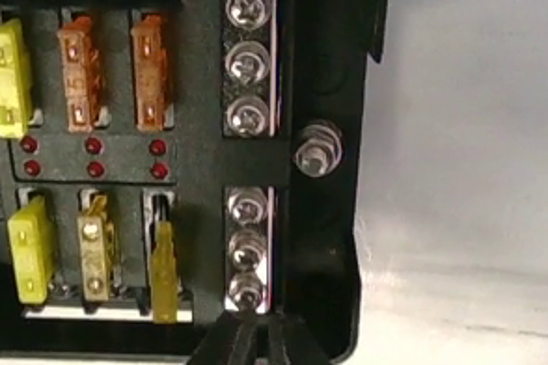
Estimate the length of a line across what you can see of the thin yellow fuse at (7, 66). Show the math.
Real size: about 2.0 cm
Edges: (2, 24), (16, 139)
Size in pixels = sqrt((16 - 2)^2 + (139 - 24)^2) = 116 px
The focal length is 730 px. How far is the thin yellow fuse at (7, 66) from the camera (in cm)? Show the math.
Distance = focal length * real size / size in pixels = 730 * 2.0 / 116 = 12.6 cm
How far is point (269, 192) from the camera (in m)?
0.145
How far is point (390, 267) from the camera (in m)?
0.178
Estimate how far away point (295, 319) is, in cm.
13.8
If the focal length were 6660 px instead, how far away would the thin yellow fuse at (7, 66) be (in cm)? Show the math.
Distance = focal length * real size / size in pixels = 6660 * 2.0 / 116 = 114.8 cm
